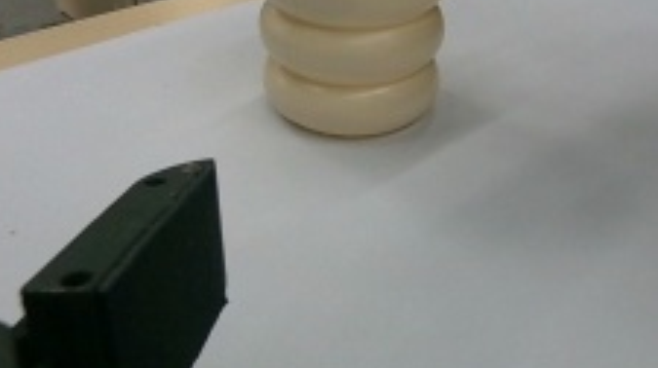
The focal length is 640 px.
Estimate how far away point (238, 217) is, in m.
0.295
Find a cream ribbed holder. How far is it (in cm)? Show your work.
Position in the image: (352, 18)
Opposite edges: (261, 26), (443, 26)
Apparent size = 443 - 261 = 182 px
True size ≈ 9.6 cm
Depth = focal length * true size / apparent size = 640 * 9.6 / 182 = 33.8 cm
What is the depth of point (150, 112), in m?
0.366
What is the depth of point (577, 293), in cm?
26.7
